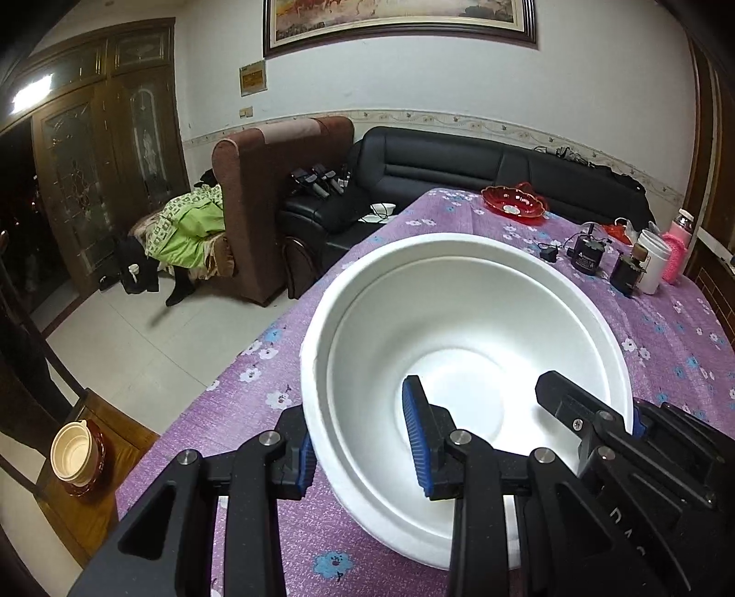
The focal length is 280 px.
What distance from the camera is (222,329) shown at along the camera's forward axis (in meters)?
1.396

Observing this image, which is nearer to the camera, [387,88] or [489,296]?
[489,296]

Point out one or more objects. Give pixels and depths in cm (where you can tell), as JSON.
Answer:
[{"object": "purple flowered tablecloth", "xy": [257, 413], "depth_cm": 20.8}, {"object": "white foam bowl", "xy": [464, 340], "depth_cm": 15.4}, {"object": "cream bowl", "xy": [69, 453]}]

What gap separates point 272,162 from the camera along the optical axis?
3.675ft

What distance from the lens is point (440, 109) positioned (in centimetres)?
136.4

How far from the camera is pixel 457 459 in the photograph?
7.3 cm

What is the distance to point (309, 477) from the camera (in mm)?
73

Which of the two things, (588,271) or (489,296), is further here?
(588,271)

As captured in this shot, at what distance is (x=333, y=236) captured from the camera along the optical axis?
1.273m

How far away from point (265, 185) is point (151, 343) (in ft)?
3.660

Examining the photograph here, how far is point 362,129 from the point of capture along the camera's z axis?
163.9cm

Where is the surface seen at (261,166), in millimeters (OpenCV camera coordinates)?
(-471, -637, 1076)

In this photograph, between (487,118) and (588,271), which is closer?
(588,271)

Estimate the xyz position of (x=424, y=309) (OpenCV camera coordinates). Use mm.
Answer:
(30, 0, 148)

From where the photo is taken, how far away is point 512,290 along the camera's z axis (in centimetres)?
14.0

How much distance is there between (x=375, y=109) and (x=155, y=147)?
7.561ft

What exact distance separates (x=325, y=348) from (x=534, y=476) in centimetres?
8.3

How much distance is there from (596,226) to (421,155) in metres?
1.205
